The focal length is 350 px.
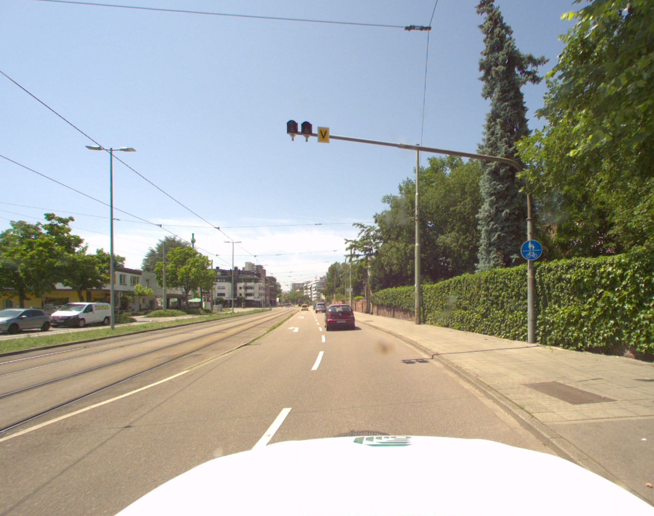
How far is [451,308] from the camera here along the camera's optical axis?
52.6ft

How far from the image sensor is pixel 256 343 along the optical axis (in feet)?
49.8

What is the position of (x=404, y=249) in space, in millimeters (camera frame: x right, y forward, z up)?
(7107, 31261, 679)

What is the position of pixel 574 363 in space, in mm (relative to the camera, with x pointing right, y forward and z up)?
(5207, 6572, -2164)

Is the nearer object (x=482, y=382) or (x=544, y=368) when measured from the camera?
(x=482, y=382)

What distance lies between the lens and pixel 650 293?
6187 mm

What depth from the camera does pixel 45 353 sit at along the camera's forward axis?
1312 cm

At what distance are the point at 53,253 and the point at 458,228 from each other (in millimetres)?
33378

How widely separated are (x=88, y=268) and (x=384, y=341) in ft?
98.6

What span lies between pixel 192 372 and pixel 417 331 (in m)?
10.5

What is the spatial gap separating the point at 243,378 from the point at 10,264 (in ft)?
106

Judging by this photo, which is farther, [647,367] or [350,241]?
[350,241]

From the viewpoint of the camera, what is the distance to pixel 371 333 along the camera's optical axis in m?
17.4

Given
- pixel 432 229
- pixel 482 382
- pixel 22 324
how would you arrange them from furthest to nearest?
pixel 432 229
pixel 22 324
pixel 482 382

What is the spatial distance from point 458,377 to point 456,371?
0.93ft

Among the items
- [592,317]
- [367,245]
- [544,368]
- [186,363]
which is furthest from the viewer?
[367,245]

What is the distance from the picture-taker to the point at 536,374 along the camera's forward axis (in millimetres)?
5823

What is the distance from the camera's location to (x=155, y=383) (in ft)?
24.9

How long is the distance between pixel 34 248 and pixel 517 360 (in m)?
37.7

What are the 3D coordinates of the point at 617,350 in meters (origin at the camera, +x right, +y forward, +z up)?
(6.59, 6.99, -2.02)

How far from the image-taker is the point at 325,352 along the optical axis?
1078 cm

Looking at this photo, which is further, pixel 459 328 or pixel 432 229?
pixel 432 229

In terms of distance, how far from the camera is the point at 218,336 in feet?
61.1
